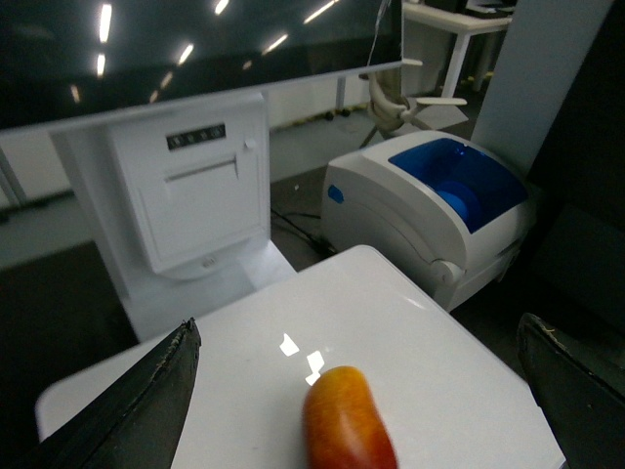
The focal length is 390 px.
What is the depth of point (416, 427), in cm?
32.0
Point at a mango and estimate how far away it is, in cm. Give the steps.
Position in the image: (347, 425)
Edges: (304, 421), (380, 416)
Apparent size = √((380 − 304)² + (421 − 416)²) = 76 px
True size ≈ 5.4 cm
Distance from the camera = focal length × true size / apparent size = 390 × 5.4 / 76 = 27.7 cm
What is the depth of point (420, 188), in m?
0.438
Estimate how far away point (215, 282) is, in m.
0.454
